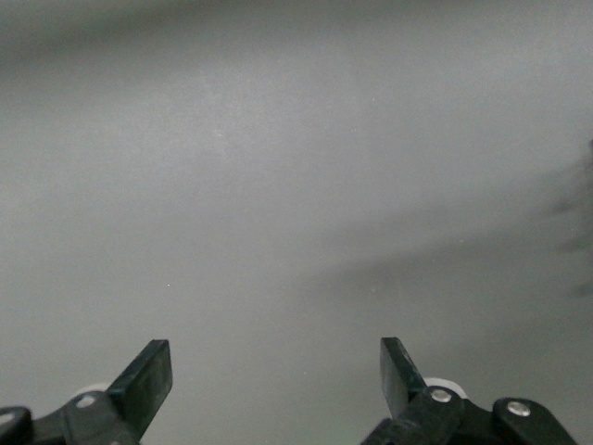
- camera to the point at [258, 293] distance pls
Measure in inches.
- 23 in.
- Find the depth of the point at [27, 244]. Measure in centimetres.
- 56 cm.
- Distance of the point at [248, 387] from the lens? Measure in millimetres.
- 609 mm.
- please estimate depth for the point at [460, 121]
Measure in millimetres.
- 526 mm.
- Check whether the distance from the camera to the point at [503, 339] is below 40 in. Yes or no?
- Yes.
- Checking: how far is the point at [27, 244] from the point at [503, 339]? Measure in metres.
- 0.79 m.
